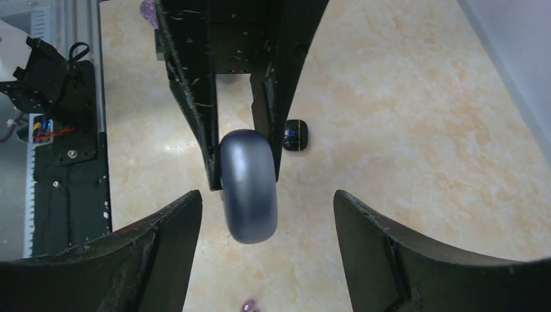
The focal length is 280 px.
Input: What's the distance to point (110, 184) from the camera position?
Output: Approx. 45.6 cm.
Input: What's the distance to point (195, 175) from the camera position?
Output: Approx. 45.7 cm.
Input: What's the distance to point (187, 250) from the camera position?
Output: Approx. 12.0 cm.
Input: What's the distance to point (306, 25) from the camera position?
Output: Approx. 12.7 cm.
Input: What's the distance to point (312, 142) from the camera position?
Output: Approx. 47.0 cm.
